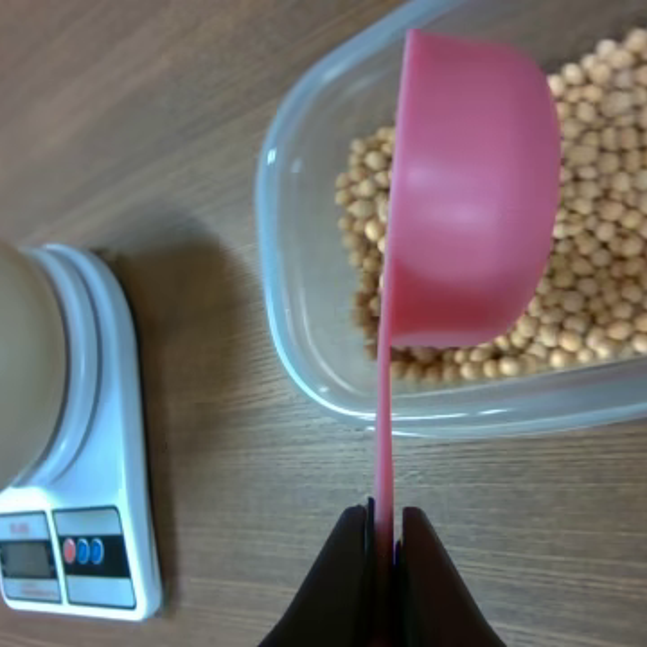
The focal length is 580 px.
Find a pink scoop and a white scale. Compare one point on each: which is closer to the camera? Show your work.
Pink scoop: pixel (473, 203), depth ~ 9.8 cm
White scale: pixel (70, 518), depth ~ 32.8 cm
Compare the depths: 9.8 < 32.8
Answer: pink scoop
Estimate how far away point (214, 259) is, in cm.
30.8
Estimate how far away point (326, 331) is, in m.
0.19
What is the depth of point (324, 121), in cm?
18.8
